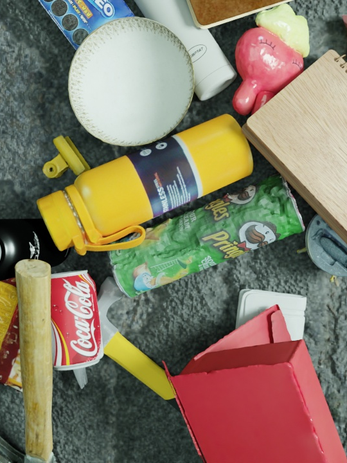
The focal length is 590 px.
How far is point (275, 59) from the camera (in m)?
0.65
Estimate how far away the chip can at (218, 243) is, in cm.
68.0
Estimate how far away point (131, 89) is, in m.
0.65
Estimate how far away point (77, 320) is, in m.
0.64
